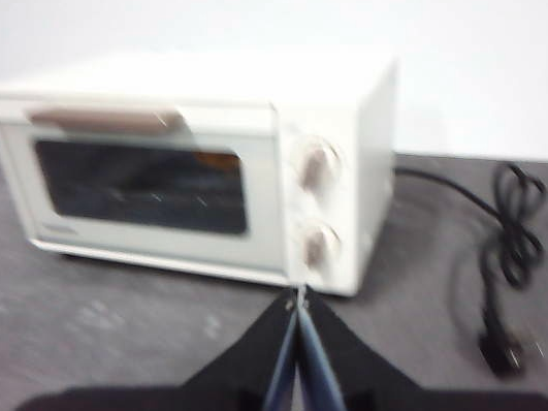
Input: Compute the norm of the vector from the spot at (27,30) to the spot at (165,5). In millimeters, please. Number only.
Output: 299
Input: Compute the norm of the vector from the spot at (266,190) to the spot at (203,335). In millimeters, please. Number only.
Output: 143
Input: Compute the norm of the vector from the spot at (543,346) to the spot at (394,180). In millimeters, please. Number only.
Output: 347
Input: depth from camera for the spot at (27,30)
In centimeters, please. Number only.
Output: 89.6
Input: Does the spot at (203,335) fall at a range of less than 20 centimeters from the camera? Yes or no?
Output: No.
